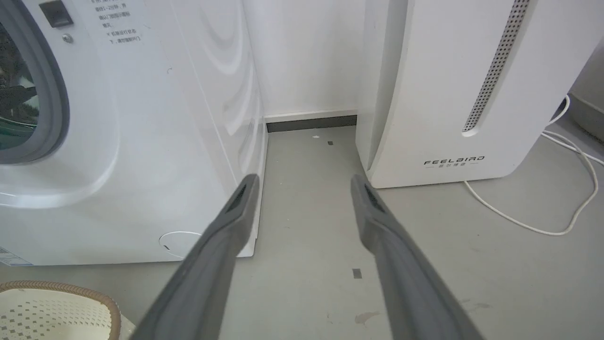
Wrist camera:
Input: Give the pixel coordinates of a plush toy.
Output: not visible
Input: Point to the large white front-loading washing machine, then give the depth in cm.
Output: (156, 141), 28.3cm
